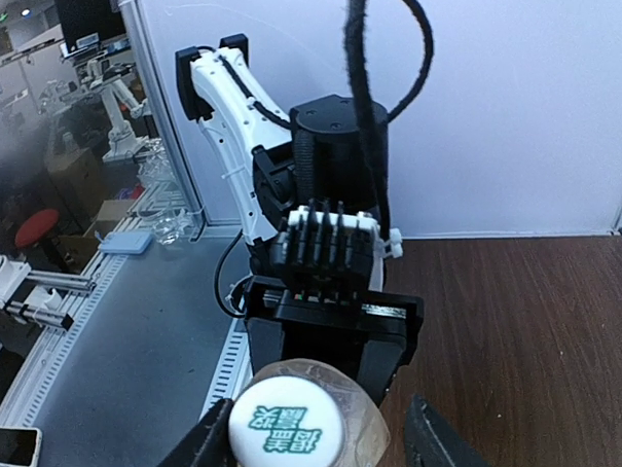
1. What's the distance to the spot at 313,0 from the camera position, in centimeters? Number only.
46.1
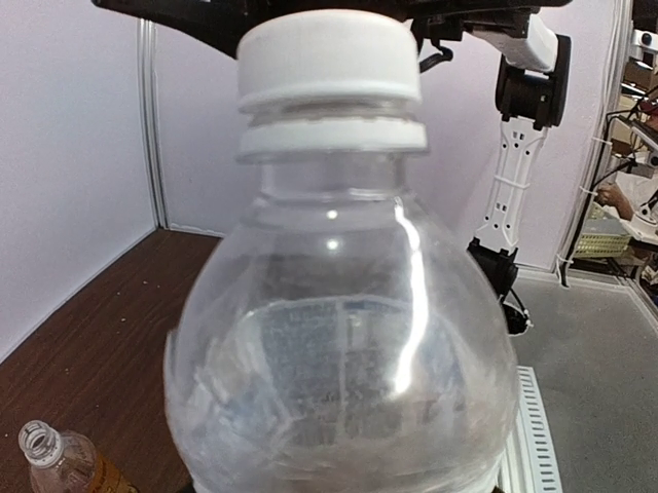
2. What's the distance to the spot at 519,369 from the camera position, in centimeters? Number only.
46.4
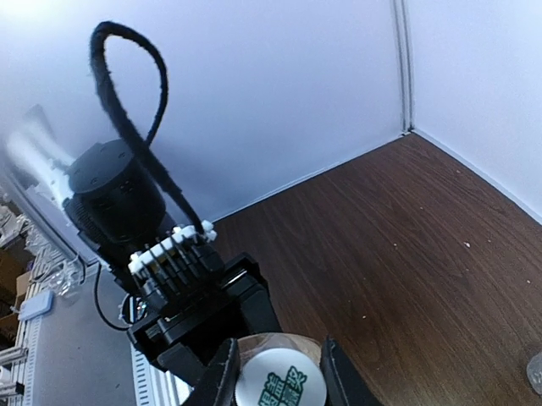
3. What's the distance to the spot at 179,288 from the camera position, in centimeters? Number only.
12.3
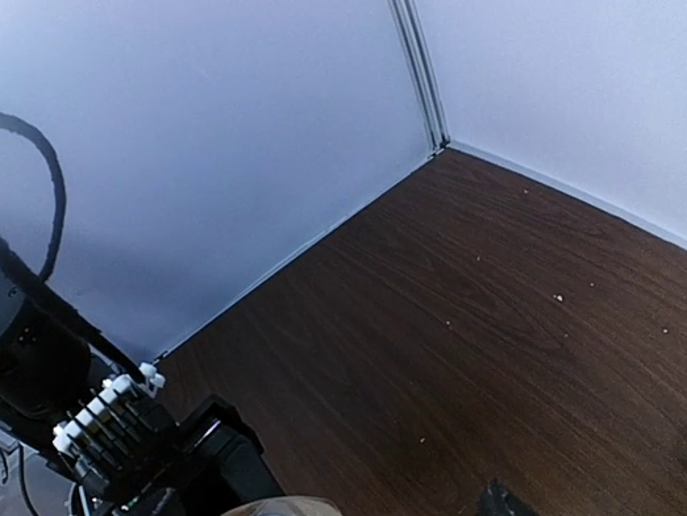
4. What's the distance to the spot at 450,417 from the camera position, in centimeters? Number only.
43.8
